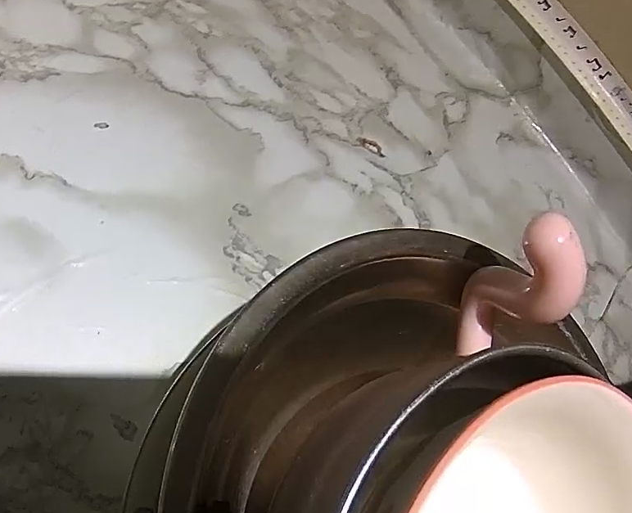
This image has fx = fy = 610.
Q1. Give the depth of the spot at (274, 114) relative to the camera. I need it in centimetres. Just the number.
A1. 29.7

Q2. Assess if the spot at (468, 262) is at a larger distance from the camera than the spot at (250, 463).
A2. yes

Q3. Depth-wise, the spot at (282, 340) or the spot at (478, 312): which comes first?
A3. spot at (282, 340)

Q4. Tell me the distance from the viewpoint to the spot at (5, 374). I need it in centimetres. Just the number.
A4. 19.0

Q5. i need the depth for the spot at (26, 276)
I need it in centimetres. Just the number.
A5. 20.9

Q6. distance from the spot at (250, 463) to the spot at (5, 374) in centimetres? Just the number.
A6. 10.6

